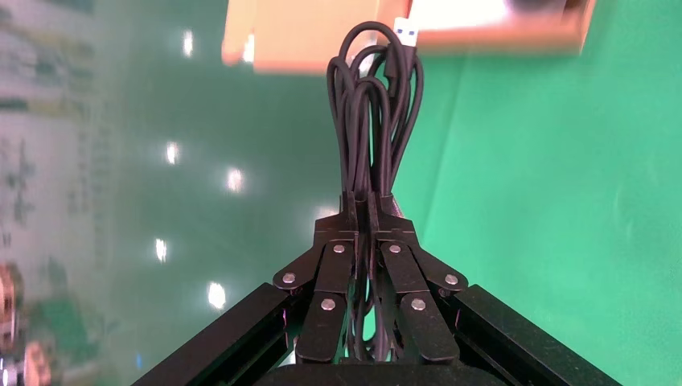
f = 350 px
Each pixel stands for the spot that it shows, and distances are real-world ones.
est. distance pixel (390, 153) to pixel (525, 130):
21.3 cm
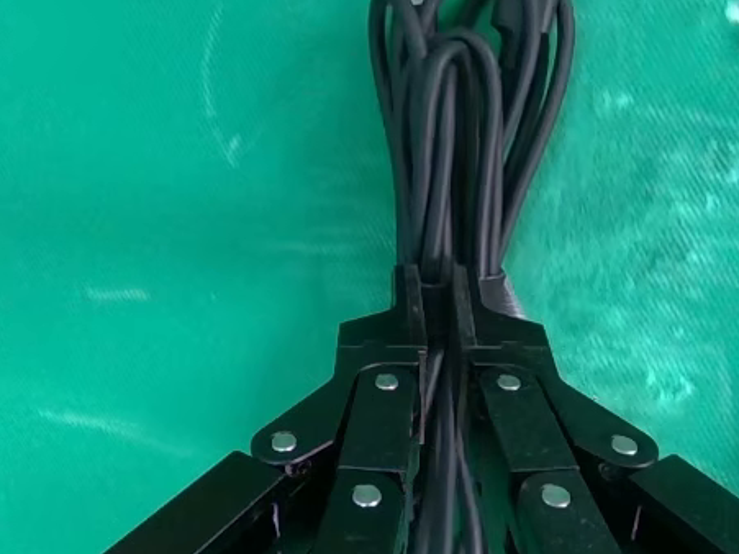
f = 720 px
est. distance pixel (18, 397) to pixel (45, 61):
10.2 cm
